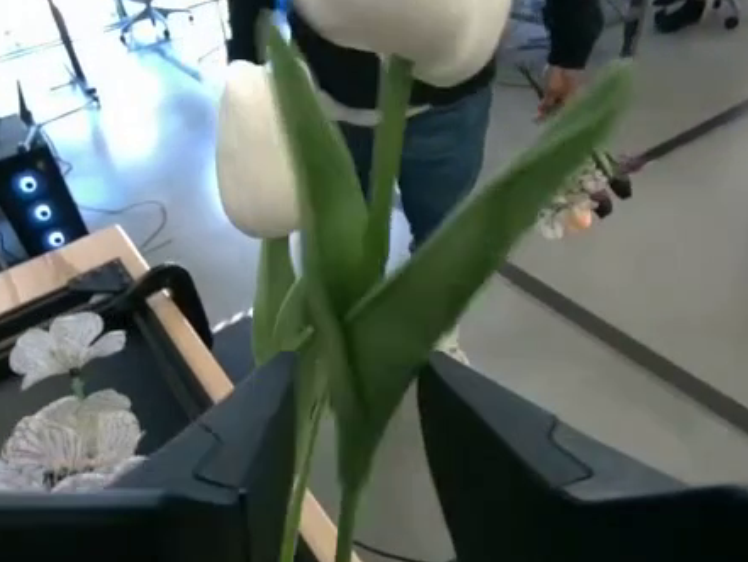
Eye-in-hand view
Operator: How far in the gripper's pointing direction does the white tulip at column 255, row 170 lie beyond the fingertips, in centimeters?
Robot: Approx. 4.6 centimeters
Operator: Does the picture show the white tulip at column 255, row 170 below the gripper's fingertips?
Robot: No
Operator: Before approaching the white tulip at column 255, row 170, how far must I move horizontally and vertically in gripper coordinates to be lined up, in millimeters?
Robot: 26 millimeters to the left and 34 millimeters up
